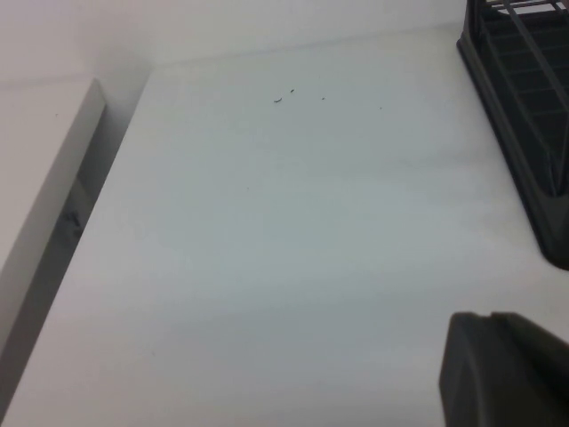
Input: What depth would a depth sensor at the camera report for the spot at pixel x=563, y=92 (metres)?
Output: 0.325 metres.
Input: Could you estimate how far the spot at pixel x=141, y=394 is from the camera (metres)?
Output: 0.290 metres.
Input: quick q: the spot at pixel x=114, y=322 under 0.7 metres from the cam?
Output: Yes.
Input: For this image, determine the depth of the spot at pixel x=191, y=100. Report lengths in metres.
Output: 0.525 metres.
